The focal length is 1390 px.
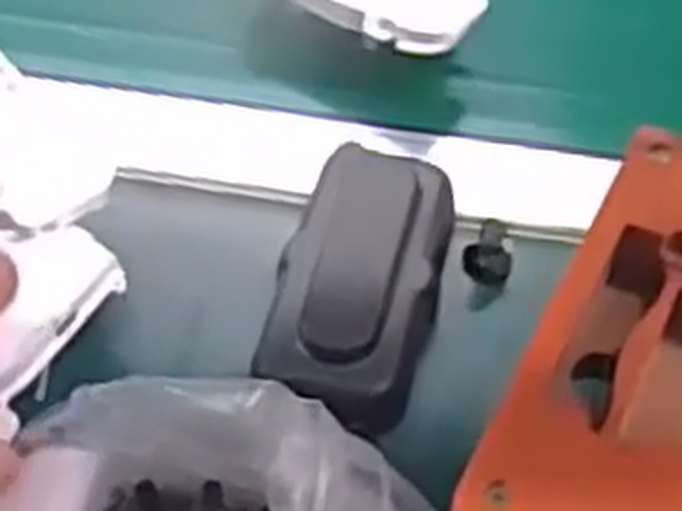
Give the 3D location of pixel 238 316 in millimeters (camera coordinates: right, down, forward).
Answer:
(-34, 20, 462)

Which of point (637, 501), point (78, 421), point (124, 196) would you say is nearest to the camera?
point (637, 501)

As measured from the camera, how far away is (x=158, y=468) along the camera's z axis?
0.41 meters

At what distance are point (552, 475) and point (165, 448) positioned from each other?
11.1 centimetres

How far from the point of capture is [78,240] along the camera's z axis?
1.479ft

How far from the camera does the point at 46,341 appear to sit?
16.56 inches

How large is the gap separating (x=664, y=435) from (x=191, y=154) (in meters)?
0.19

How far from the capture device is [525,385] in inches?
14.66

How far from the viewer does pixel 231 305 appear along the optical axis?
46.2 centimetres

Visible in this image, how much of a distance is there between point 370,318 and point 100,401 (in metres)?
0.09

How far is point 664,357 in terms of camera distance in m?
0.41

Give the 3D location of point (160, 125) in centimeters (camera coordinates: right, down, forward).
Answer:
(-6.4, -4.6, 49.3)

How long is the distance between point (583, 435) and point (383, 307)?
96mm

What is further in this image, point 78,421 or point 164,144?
point 164,144

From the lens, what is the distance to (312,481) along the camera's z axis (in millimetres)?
368

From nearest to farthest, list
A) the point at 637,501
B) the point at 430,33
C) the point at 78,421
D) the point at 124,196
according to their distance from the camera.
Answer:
1. the point at 637,501
2. the point at 78,421
3. the point at 124,196
4. the point at 430,33

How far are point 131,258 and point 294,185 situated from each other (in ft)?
0.23

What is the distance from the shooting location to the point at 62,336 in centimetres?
42.3

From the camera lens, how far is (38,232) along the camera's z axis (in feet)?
1.46

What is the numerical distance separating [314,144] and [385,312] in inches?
3.57

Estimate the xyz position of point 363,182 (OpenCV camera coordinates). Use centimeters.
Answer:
(0.8, -2.5, 46.5)

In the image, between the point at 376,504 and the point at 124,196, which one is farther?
the point at 124,196

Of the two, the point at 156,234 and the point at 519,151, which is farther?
the point at 519,151
